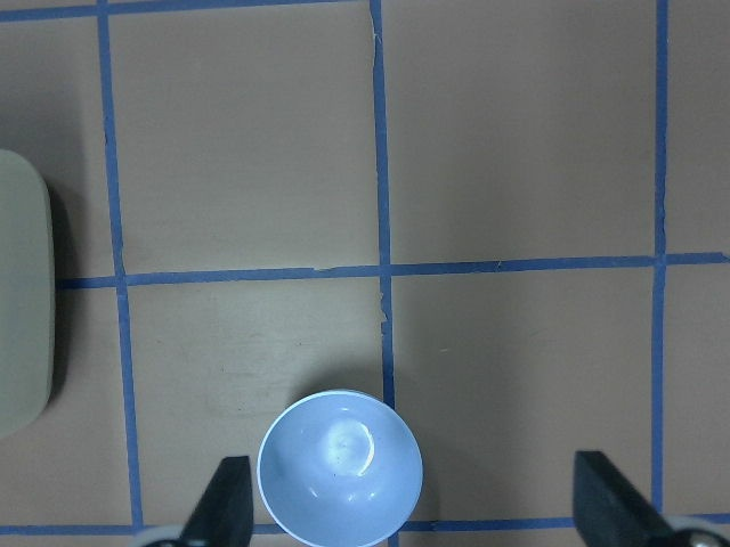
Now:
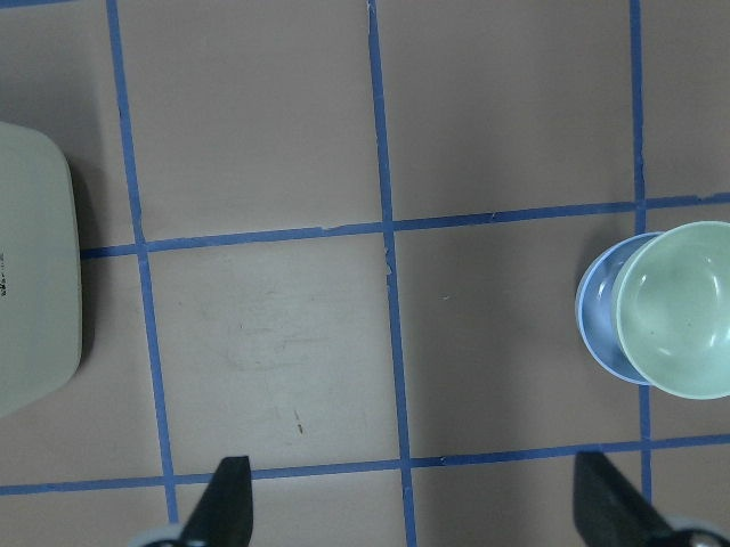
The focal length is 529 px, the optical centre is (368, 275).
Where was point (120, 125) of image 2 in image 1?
[105, 150]
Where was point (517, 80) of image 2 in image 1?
[531, 120]
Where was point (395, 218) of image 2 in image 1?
[393, 261]
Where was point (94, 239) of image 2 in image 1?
[71, 269]
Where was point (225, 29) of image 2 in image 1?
[221, 53]
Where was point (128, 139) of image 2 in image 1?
[113, 165]
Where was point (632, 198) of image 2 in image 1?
[651, 253]
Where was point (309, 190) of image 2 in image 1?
[302, 228]
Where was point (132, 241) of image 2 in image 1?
[112, 273]
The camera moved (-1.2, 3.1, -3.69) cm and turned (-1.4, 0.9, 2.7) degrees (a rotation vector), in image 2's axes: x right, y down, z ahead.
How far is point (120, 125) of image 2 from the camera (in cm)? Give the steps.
Same point in image 1: (105, 150)
Lens distortion: small
Corrected for the turn = (105, 150) rotated by (1.4, -0.9, -2.7) degrees = (87, 148)
Disparity in x = 87 − 120 = -33 px
Pixels from centre = 87 − 368 = -281 px
Depth = (focal length × move right − pixels from centre × move ahead) / disparity = (529 × (-1.2) − (-281) × (-3.69)) / (-33) = (-634.8 − 1036.89) / (-33) = -1671.69 / (-33) = 50.7 cm
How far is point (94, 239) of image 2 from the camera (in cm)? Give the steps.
Same point in image 1: (71, 269)
Lens distortion: small
Corrected for the turn = (71, 269) rotated by (1.4, -0.9, -2.7) degrees = (60, 270)
Disparity in x = 60 − 94 = -34 px
Pixels from centre = 60 − 368 = -308 px
Depth = (focal length × move right − pixels from centre × move ahead) / disparity = (529 × (-1.2) − (-308) × (-3.69)) / (-34) = (-634.8 − 1136.52) / (-34) = -1771.32 / (-34) = 52.1 cm
